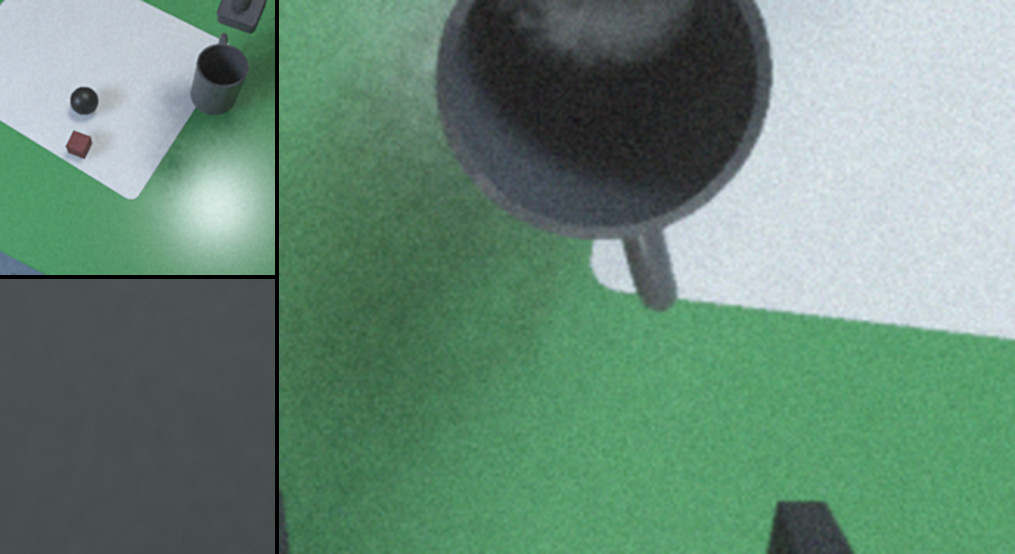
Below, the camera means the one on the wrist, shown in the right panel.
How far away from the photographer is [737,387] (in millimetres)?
295

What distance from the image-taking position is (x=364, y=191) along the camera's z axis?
0.802ft

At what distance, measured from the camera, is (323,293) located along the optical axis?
261 millimetres

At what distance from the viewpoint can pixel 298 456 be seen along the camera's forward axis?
29.5cm

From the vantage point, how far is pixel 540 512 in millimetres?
317

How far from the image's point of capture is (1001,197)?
0.868 ft

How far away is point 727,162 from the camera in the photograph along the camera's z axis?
0.167 meters
